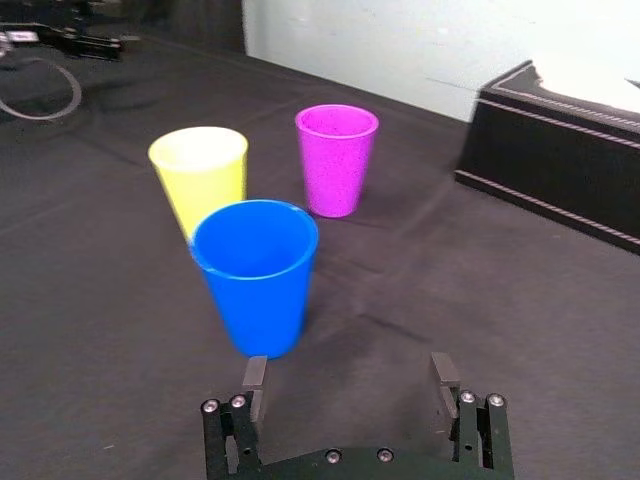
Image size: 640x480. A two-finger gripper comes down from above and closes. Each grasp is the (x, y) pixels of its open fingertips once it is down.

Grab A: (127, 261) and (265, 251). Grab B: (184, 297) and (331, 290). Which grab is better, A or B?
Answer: B

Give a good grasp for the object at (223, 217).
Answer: [[180, 285], [333, 268]]

